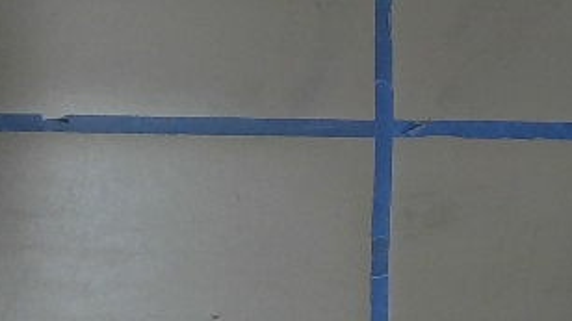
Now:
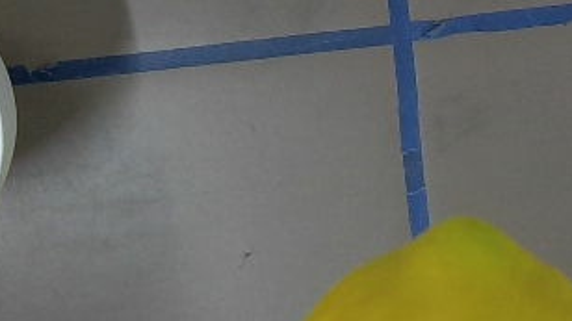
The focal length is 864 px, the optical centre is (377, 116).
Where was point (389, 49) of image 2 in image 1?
[370, 141]
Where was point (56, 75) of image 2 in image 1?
[68, 126]
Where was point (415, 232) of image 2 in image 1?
[373, 315]
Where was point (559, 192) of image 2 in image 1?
[512, 294]
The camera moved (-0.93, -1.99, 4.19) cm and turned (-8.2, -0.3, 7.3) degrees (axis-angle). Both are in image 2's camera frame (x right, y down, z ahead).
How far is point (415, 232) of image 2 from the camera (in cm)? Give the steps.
Same point in image 1: (373, 315)
Lens distortion: small
Corrected for the turn = (373, 315) rotated by (8.2, 0.3, -7.3) degrees = (395, 187)
Shift in y = 187 - 232 = -45 px
Pixels from centre = 187 - 116 = 71 px
Depth = (focal length * move down - pixels from centre * move ahead) / shift = (864 * (-1.99) - 71 * 4.19) / (-45) = (-1719.36 - 297.49) / (-45) = -2016.85 / (-45) = 44.8 cm
